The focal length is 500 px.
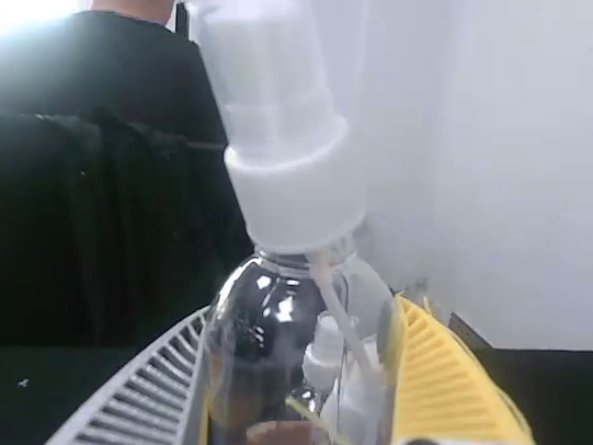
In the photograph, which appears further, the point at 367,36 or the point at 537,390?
the point at 367,36

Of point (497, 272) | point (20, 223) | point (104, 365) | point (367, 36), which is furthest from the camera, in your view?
point (367, 36)

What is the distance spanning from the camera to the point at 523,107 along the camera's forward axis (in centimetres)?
121.0

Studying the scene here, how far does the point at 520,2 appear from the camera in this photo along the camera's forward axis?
4.045 ft

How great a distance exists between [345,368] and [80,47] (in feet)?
2.400

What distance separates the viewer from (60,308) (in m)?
0.596

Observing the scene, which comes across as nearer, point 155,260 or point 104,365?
point 104,365

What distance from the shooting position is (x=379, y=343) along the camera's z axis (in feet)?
0.362

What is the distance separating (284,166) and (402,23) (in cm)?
181.7

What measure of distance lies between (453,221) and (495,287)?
10.86 inches

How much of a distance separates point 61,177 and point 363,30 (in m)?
1.601

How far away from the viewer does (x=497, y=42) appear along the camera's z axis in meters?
1.314

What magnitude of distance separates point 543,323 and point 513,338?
0.112 m

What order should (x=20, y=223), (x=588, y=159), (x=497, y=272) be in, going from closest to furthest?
(x=20, y=223) < (x=588, y=159) < (x=497, y=272)

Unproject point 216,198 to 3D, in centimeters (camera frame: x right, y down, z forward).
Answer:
(-10.6, -3.1, 65.8)

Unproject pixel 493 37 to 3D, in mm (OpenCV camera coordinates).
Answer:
(526, -492, 1330)

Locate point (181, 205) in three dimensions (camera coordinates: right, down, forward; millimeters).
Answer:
(-142, -21, 615)

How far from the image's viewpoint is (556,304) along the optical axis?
3.552 ft

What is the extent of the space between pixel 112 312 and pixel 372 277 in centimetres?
56.5

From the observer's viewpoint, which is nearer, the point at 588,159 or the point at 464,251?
the point at 588,159

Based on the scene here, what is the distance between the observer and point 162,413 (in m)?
0.091

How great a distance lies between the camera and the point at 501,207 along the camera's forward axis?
1.279 metres

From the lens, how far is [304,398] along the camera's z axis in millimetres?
106
